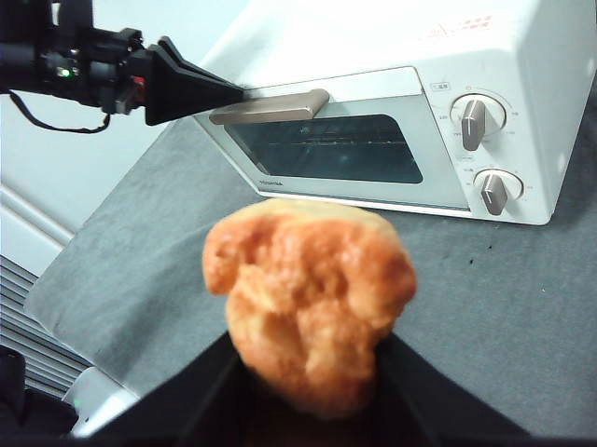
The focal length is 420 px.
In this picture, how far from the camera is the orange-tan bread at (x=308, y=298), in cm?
Roughly 8.5 centimeters.
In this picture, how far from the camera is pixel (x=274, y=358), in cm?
Roughly 8.2 centimeters.
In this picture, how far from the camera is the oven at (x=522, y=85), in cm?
Roughly 26.0 centimeters.
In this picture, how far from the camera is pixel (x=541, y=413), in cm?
Roughly 30.2 centimeters.
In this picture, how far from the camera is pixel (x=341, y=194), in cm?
Roughly 50.0 centimeters.
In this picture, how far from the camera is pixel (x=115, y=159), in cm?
Roughly 148.2 centimeters.
